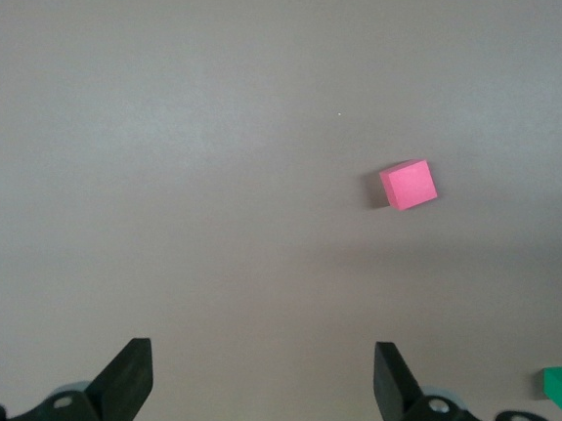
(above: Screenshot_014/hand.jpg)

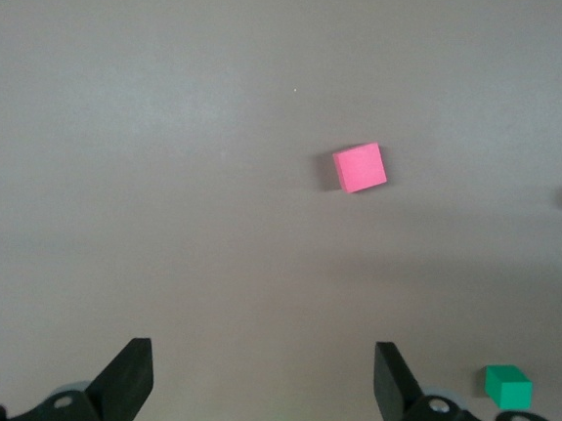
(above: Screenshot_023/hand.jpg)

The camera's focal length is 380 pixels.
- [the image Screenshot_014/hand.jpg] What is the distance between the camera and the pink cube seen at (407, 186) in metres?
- Approx. 0.561 m.
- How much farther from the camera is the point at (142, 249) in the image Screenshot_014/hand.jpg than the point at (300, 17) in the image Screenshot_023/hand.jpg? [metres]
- 0.087 m.
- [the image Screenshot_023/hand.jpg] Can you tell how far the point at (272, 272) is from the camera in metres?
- Approx. 0.636 m.
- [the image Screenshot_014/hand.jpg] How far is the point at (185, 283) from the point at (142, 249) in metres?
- Approx. 0.095 m.
